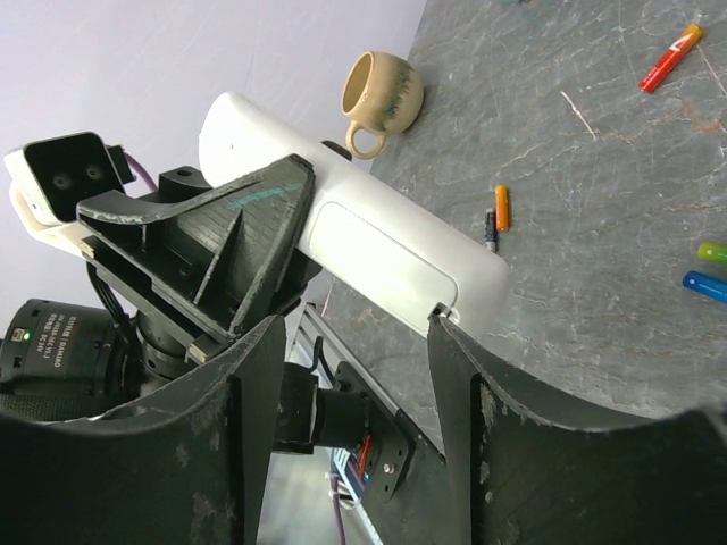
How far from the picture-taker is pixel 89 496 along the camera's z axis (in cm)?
4.7

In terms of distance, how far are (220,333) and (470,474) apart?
0.423 feet

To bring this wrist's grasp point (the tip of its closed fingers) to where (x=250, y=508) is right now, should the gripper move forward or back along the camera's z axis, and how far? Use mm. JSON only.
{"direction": "back", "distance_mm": 49}

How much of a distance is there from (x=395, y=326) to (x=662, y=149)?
1.033 feet

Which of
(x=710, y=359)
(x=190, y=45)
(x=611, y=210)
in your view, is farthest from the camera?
(x=190, y=45)

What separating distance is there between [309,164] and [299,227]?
0.085 feet

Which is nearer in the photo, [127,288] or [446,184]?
[127,288]

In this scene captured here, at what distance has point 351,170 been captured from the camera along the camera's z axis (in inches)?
6.67

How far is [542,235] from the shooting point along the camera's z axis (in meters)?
0.357

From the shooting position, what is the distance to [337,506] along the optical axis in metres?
0.513

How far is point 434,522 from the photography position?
380 millimetres

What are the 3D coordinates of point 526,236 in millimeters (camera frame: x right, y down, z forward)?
(138, -30, 371)

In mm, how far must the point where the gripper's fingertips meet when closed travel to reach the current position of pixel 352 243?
35

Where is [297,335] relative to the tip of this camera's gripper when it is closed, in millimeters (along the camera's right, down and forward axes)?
(-111, 92, 635)

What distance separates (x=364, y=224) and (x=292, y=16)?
61.6cm

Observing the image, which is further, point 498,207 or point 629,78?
point 498,207

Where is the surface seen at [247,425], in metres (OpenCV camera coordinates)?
(-0.025, 0.033, 0.096)

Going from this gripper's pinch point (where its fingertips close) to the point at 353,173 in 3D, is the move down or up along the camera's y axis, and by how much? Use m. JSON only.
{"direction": "up", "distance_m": 0.056}

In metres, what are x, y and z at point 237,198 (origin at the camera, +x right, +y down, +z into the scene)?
(-0.049, -0.030, 0.176)

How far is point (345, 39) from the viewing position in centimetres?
68.8

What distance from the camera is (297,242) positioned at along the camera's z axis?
7.12 inches

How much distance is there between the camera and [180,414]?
72mm

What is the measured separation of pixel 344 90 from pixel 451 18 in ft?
0.548

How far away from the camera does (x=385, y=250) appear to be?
0.164 metres

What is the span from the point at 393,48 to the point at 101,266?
646 mm

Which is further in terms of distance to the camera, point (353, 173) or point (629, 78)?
point (629, 78)

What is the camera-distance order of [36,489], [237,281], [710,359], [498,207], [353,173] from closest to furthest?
[36,489] → [353,173] → [237,281] → [710,359] → [498,207]
